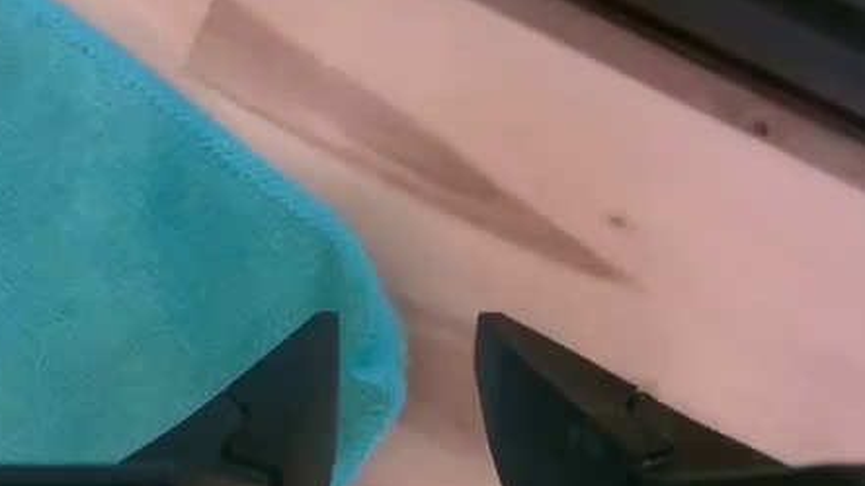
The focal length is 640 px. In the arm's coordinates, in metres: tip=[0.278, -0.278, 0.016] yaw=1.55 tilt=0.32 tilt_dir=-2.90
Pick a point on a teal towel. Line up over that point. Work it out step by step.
Teal towel: at (22, 258)
Going straight down, the gripper lands at: (408, 303)
Gap right in the image ≈ -0.086 m
Gap up in the image ≈ 0.009 m
Image right, in the arm's axes = (cos(yaw), sin(yaw)) = (cos(1.55), sin(1.55)) = (0.021, 1.000)
Image up, in the arm's axes = (-sin(yaw), cos(yaw)) = (-1.000, 0.021)
Move = gap right · image right + gap up · image up = -0.086 · (0.021, 1.000) + 0.009 · (-1.000, 0.021) = (-0.011, -0.086) m
New position = tip + move = (0.278, -0.278) + (-0.011, -0.086) = (0.267, -0.364) m
Length of the move = √((-0.011)² + (-0.086)²) = 0.087 m
Already lined up (within 0.02 m)? 0.087 ≥ 0.02, so no
